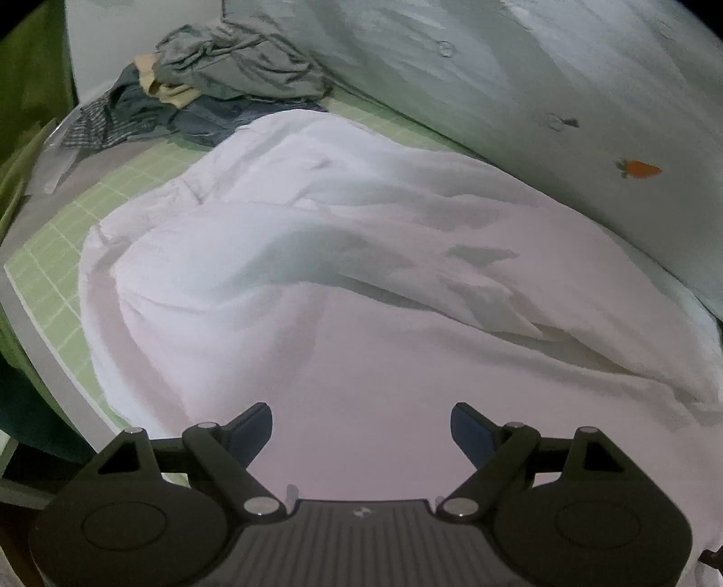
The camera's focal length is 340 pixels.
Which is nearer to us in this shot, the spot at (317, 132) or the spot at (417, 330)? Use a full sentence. Of the two, the spot at (317, 132) and the spot at (417, 330), the one nearest the camera is the spot at (417, 330).
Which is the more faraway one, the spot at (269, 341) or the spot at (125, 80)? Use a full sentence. In terms of distance to the camera, between the spot at (269, 341) and the spot at (125, 80) the larger belongs to the spot at (125, 80).
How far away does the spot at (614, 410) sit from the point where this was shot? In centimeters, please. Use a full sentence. The spot at (614, 410) appears at a camera distance of 29.7 centimeters.
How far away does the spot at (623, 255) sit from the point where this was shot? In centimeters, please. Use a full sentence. Relative to the camera, the spot at (623, 255) sits at a depth of 45.9 centimeters.
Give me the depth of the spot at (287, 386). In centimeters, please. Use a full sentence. From the lens, the spot at (287, 386) is about 24.8 centimeters away.
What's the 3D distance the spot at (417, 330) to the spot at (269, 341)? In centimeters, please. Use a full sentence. The distance of the spot at (417, 330) from the spot at (269, 341) is about 12.9 centimeters.
